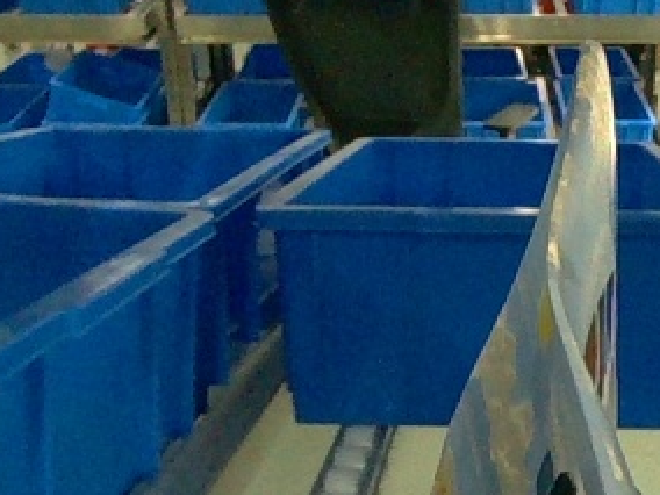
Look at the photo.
<question>What depth would a depth sensor at the camera report for the spot at (124, 287) (cm)? Round it.</question>
<answer>51</answer>
<question>From where this photo was taken, how far away is the spot at (366, 347) (cm)? Round it.</question>
<answer>67</answer>
<question>Who's farther from the camera here, the spot at (317, 319) or the spot at (98, 159)?</question>
<answer>spot at (98, 159)</answer>
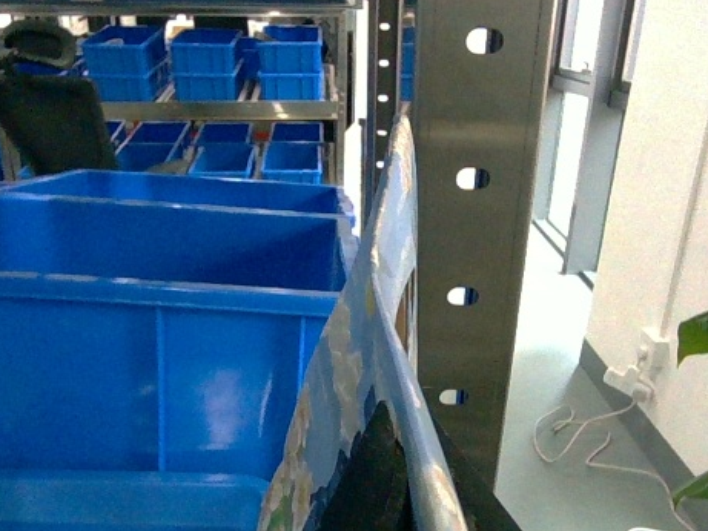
<question>What depth would a depth sensor at the camera report for the spot at (452, 83) (cm)? Round it.</question>
<answer>22</answer>
<question>From where this photo was taken, how far away is the spot at (49, 499) (cm)? Round it.</question>
<answer>44</answer>
<question>Who's farther from the camera here, the spot at (450, 275) or the spot at (301, 195)?</question>
<answer>spot at (301, 195)</answer>
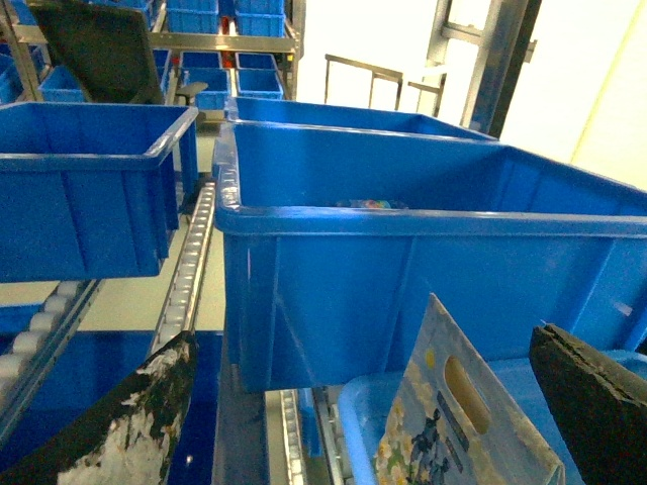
<question>What depth would a depth sensor at the camera report for the spot at (244, 403) (cm)? Round it.</question>
<answer>34</answer>
<question>From where this photo was taken, how far away is the spot at (511, 102) (cm)? Round it.</question>
<answer>78</answer>
<question>Who's farther from the camera here, the spot at (233, 324) or the spot at (496, 92)?</question>
<answer>spot at (496, 92)</answer>
